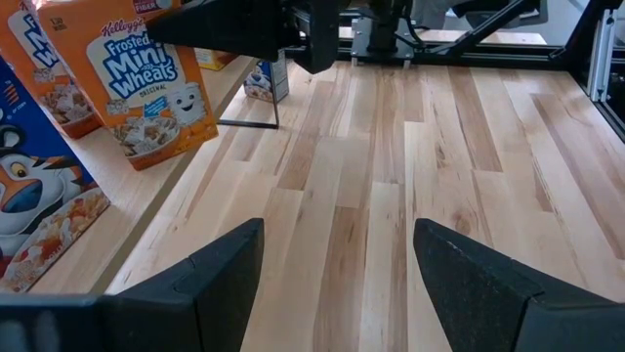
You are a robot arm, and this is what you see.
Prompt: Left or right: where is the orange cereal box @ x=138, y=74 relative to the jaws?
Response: left

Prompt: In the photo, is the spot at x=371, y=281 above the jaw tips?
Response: no

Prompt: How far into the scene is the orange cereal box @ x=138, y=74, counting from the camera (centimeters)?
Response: roughly 20.3 cm

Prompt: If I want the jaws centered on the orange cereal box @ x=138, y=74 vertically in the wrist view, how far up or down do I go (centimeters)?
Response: up: 4.9 cm

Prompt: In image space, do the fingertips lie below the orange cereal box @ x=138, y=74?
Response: yes

